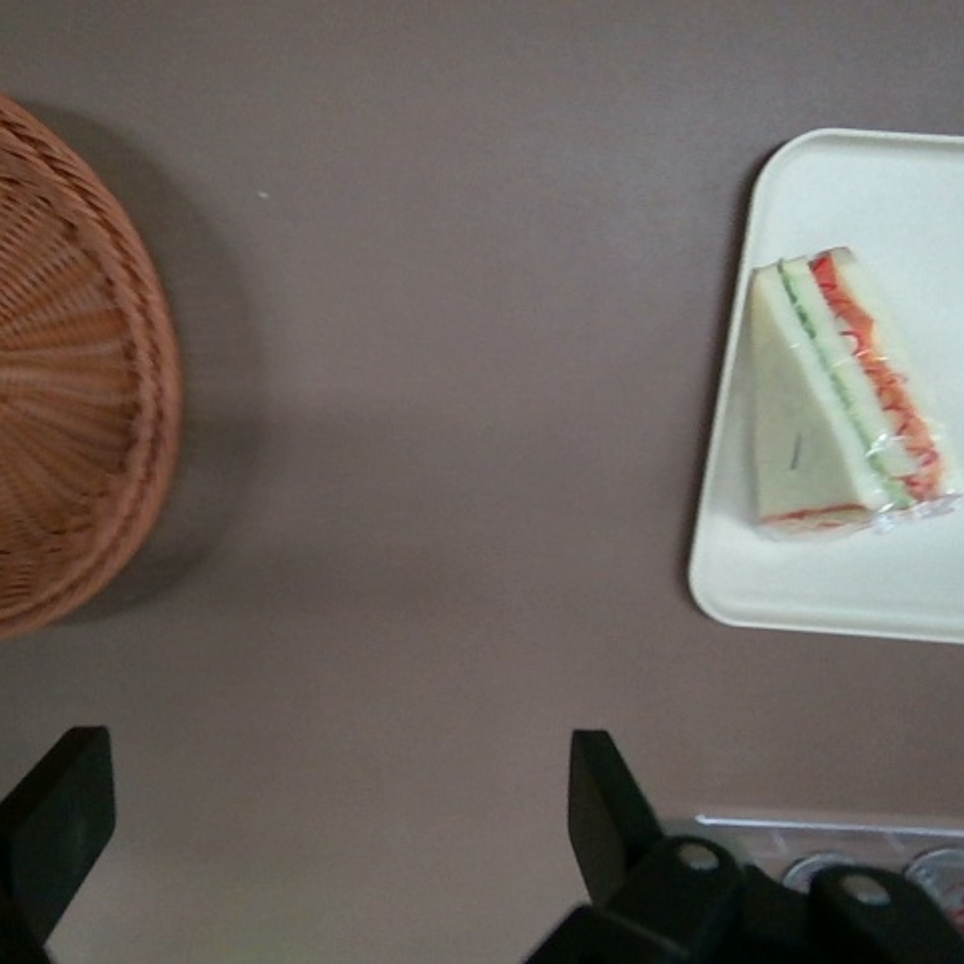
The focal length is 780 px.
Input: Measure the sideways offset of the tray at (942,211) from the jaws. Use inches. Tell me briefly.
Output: For the tray at (942,211): 11.3 inches to the right.
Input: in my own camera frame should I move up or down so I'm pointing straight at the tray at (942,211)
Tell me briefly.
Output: The gripper should go up.
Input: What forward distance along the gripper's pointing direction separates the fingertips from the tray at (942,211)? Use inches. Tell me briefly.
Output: 10.1 inches more.
